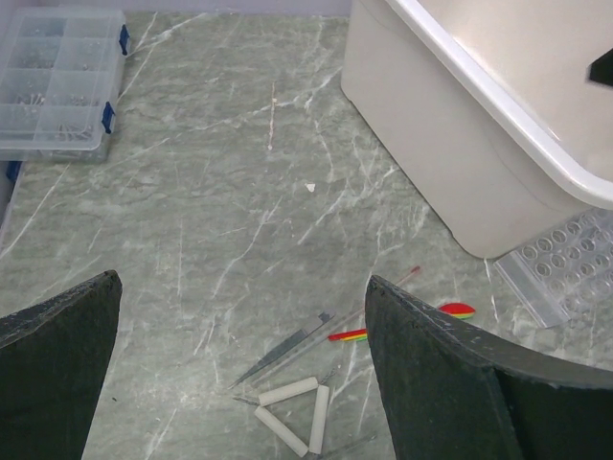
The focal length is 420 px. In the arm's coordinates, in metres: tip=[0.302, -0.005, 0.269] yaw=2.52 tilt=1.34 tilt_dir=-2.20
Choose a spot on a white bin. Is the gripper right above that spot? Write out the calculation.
White bin: at (524, 144)
Going straight down, the gripper lands at: (249, 375)
Error right in the picture ~ 0.184 m
Error up in the picture ~ 0.126 m
Picture right, in the arm's axes = (cos(yaw), sin(yaw)) = (cos(2.52), sin(2.52)) = (-0.813, 0.582)
Picture up, in the arm's axes = (-sin(yaw), cos(yaw)) = (-0.582, -0.813)
Move = error right * picture right + error up * picture up = 0.184 * (-0.813, 0.582) + 0.126 * (-0.582, -0.813) = (-0.223, 0.005) m
Goal = tip + move = (0.302, -0.005) + (-0.223, 0.005) = (0.079, 0.000) m
Distance to move = sqrt((-0.223)**2 + 0.005**2) = 0.223 m
Lined up (within 0.02 m)? 0.223 >= 0.02, so no
